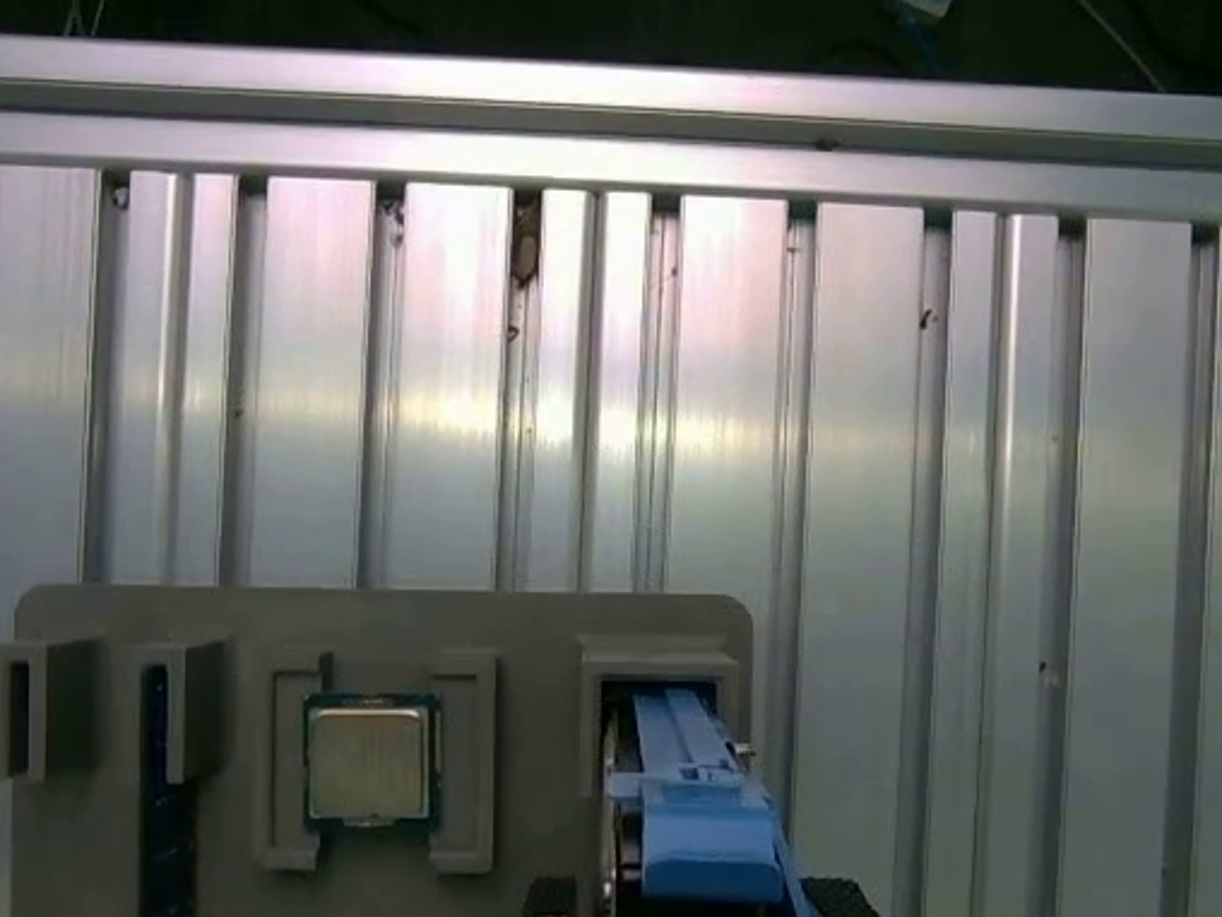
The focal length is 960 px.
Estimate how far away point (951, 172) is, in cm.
27.7
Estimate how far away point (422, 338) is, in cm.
27.6
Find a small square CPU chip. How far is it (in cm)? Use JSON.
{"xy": [371, 752], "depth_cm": 25.4}
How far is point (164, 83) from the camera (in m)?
0.27
